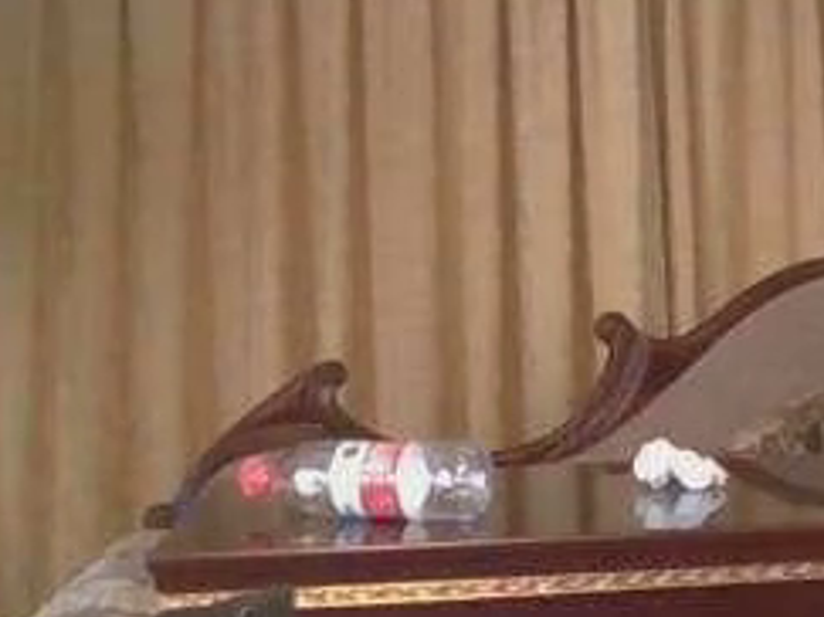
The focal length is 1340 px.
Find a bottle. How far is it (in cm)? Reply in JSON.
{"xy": [354, 479], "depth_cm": 105.6}
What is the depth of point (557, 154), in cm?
313.8
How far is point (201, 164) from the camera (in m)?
3.045
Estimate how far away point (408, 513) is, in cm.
105.8
